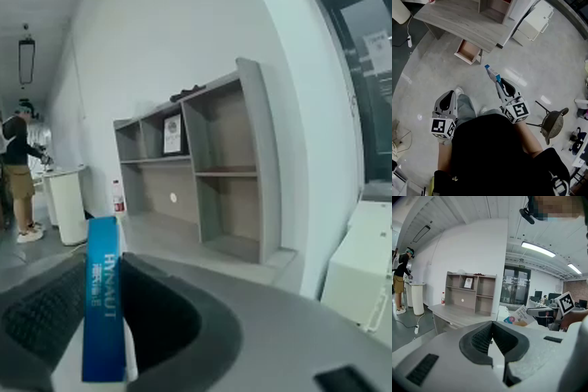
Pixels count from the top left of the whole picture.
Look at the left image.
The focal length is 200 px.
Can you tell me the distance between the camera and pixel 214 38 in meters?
0.661

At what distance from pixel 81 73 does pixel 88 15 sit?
23.60 inches

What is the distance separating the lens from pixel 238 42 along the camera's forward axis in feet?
2.021

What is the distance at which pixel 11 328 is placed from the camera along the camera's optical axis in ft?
0.141

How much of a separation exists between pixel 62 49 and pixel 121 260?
3088mm

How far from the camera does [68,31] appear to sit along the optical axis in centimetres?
155.3

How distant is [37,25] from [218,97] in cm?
239.0

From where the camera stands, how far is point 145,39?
0.880 metres

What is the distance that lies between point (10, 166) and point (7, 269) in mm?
1130

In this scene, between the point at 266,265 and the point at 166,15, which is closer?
the point at 266,265

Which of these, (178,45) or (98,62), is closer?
(178,45)

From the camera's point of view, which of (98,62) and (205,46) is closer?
(205,46)

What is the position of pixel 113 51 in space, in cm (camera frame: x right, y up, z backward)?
(-48.9, 100.0, -109.6)

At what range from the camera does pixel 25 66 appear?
5.036 feet

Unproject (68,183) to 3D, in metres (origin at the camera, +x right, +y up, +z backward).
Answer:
(-1.146, 0.079, -1.591)

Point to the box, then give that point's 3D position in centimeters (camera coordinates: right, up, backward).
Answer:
[102,302], at (-4.3, -5.8, -9.5)

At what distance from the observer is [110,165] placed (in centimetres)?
156.2

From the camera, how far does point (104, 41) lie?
44.52 inches
